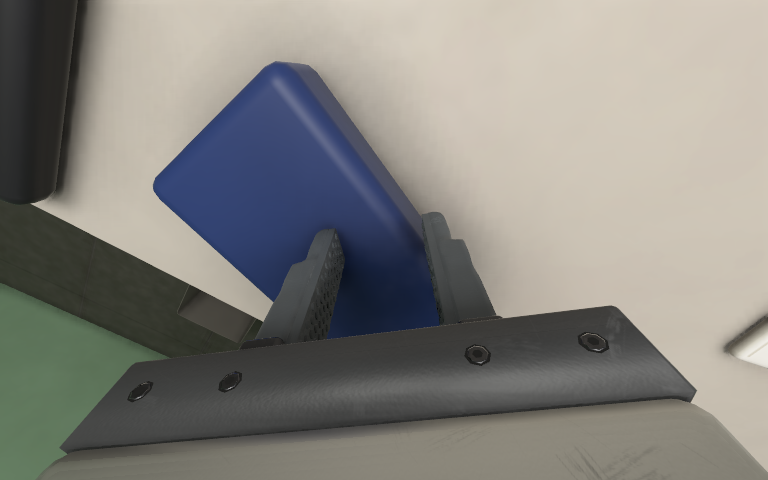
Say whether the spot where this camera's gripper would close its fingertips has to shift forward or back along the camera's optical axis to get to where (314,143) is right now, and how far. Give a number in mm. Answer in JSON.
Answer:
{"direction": "back", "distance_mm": 22}

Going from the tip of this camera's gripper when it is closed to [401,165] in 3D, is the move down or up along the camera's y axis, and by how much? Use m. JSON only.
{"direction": "up", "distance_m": 0.044}

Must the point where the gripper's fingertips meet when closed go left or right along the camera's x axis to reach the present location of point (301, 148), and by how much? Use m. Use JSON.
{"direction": "left", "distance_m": 0.035}

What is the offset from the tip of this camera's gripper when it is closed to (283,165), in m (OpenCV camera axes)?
(-0.045, -0.033, -0.016)

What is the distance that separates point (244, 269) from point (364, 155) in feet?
0.30

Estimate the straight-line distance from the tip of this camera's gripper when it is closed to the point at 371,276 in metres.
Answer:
0.02

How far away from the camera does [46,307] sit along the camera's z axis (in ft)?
4.44

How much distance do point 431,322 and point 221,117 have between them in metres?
0.15

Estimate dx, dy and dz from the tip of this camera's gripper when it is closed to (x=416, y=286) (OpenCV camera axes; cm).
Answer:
(1.9, 2.7, 1.2)

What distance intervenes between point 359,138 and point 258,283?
0.10 m

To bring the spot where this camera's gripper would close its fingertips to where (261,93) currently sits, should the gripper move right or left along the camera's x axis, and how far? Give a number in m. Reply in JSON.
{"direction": "left", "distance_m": 0.049}

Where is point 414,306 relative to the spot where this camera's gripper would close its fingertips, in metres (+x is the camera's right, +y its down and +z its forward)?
(0.019, 0.039, 0.019)

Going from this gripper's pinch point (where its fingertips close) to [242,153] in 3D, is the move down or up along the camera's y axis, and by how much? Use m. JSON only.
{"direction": "up", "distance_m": 0.038}

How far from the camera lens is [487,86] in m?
0.16

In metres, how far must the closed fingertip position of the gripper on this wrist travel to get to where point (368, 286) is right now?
0.03

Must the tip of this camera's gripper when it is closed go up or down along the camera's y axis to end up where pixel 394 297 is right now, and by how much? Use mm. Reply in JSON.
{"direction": "down", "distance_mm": 34}

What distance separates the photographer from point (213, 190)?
145 millimetres

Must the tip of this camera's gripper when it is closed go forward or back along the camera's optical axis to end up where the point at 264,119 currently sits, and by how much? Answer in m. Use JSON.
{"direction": "back", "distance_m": 0.025}

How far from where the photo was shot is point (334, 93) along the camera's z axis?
166 mm

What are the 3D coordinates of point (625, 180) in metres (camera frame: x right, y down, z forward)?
(0.144, -0.035, 0.178)
